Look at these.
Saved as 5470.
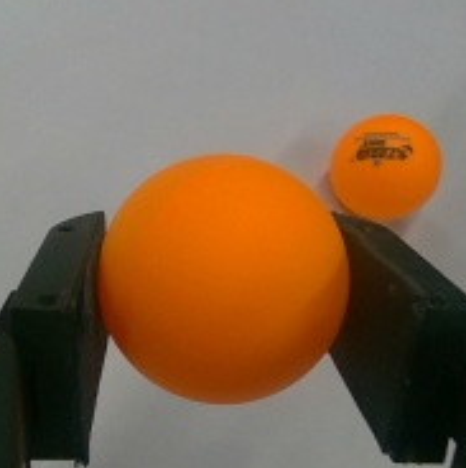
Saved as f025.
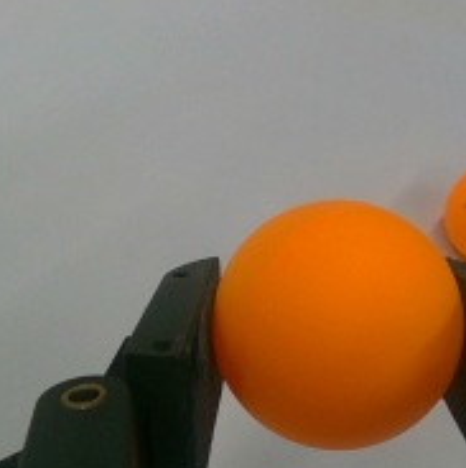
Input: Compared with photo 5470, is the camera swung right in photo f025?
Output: no
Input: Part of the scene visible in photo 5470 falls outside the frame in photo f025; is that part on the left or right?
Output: right
